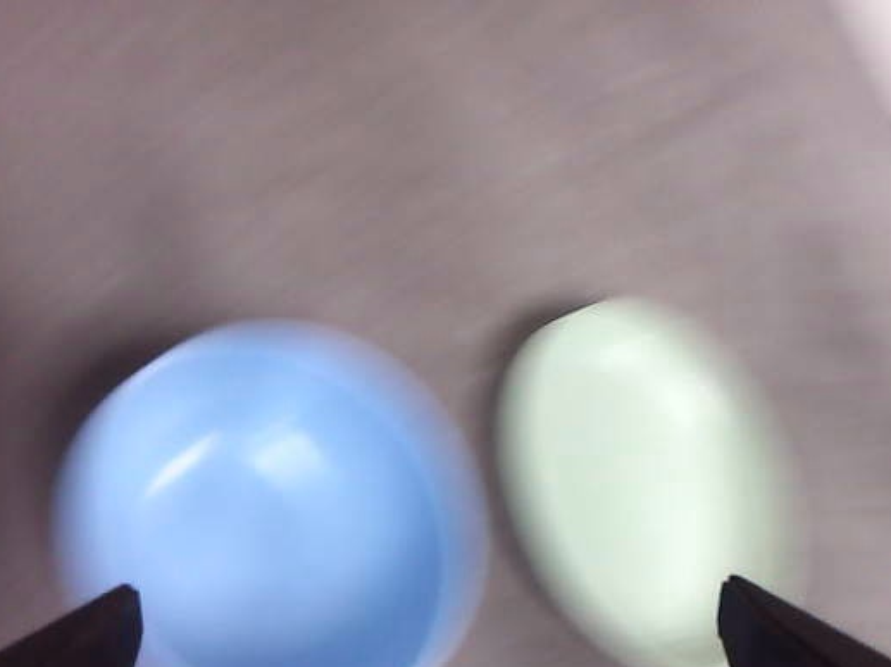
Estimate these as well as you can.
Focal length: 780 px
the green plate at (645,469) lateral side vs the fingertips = right
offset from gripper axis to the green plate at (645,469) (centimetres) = 11.5 to the right, 10.8 down
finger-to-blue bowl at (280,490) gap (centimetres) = 20.4
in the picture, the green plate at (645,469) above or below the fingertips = above
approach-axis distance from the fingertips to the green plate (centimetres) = 28.8
